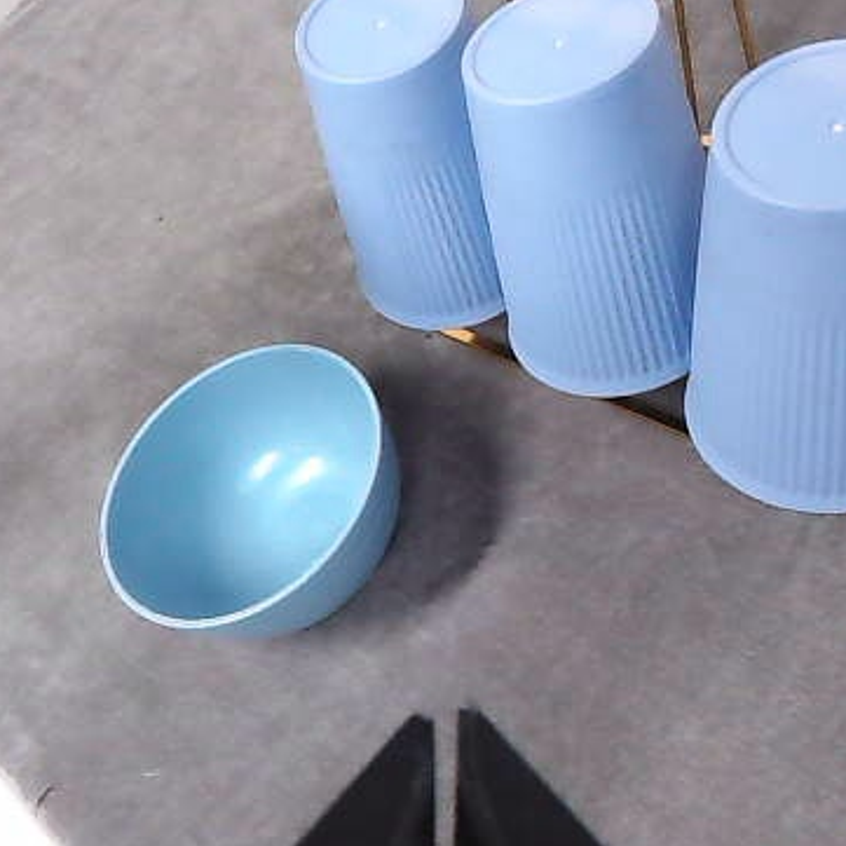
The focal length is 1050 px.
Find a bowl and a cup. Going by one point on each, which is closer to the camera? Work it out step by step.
Bowl: at (247, 516), depth ~ 43.9 cm
Cup: at (830, 387), depth ~ 26.9 cm
Compare the depths: 26.9 < 43.9
Answer: cup
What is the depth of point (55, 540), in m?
0.500
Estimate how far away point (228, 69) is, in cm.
64.8
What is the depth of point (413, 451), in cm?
43.8
